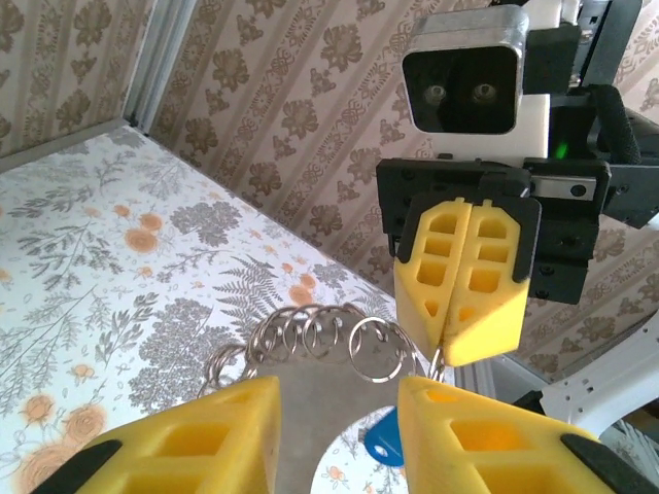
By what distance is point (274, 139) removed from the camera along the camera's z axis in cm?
72.3

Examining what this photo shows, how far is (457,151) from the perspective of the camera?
194mm

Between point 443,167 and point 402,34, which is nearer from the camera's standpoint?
point 443,167

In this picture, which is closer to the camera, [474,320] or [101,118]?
[474,320]

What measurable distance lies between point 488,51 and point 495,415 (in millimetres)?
121

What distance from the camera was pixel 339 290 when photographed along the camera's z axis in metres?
0.68

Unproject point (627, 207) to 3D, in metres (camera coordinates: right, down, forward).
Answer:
(0.178, -0.024, 0.240)

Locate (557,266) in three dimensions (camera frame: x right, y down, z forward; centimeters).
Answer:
(10.6, 0.9, 18.8)

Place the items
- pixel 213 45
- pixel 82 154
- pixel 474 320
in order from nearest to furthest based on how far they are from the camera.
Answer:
pixel 474 320 < pixel 82 154 < pixel 213 45

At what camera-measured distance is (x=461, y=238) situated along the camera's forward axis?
0.16 meters

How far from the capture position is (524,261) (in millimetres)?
146

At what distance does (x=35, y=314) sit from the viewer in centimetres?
38.6

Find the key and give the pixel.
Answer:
[385, 449]

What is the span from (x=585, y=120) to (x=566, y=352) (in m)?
0.75

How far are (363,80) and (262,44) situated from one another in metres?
0.18

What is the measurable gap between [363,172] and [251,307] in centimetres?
32.4

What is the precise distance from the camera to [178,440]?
0.07 meters

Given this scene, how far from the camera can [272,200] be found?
30.99 inches
